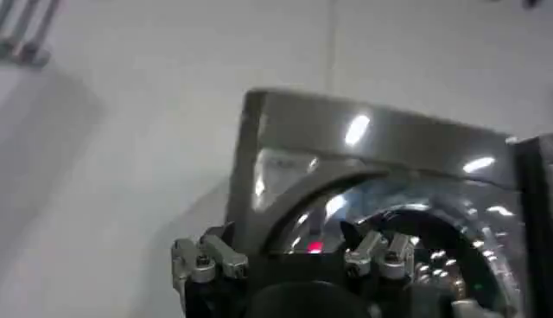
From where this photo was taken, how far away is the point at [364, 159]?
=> About 560 mm
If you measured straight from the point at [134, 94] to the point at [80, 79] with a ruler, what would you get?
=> About 231 mm
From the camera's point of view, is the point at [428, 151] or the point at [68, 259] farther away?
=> The point at [68, 259]
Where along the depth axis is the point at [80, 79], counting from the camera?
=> About 1223 mm
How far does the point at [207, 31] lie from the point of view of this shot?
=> About 1413 mm
